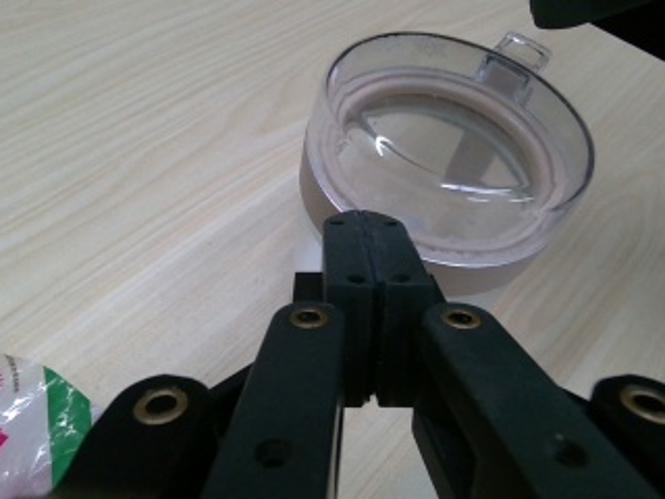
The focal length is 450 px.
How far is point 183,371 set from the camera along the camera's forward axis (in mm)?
179

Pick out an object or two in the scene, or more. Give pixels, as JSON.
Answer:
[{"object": "cup", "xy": [449, 156]}]

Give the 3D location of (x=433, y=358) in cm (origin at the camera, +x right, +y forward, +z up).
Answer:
(1.6, 7.2, -1.7)

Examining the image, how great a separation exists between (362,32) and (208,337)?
0.251 meters

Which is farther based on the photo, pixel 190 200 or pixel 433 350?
pixel 190 200

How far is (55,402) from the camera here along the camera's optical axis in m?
0.119

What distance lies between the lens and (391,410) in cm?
18.2

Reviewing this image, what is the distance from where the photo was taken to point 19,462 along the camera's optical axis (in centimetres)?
11.1

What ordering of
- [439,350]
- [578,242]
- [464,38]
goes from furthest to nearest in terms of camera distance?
[464,38] > [578,242] > [439,350]

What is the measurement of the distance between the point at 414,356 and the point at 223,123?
213mm

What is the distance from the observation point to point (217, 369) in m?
0.181

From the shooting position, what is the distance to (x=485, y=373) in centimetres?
6.3

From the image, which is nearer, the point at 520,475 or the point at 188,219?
the point at 520,475

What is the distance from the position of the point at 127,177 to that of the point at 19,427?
0.141 meters

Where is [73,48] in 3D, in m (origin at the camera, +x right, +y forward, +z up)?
(-0.162, 0.277, 0.126)

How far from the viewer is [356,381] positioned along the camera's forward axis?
85 millimetres

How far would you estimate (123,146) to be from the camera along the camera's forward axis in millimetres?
239

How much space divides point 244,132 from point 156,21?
0.122 metres
